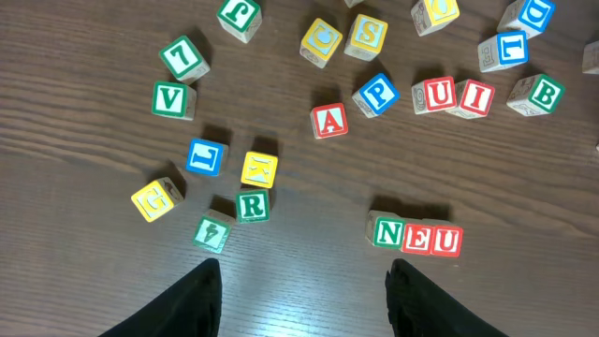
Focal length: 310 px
If someone pokes the left side of the green-framed cube @ column 182, row 57 from the camera's perspective, does it slide farther or closer with respect to the yellow-faced cube @ column 369, row 28?
A: closer B: farther

A: closer

Mirror the photo across its vertical centre line. From the yellow-faced cube @ column 369, row 28, which way is the green-framed cube @ column 182, row 57 now, right or left?
A: right B: left

A: right

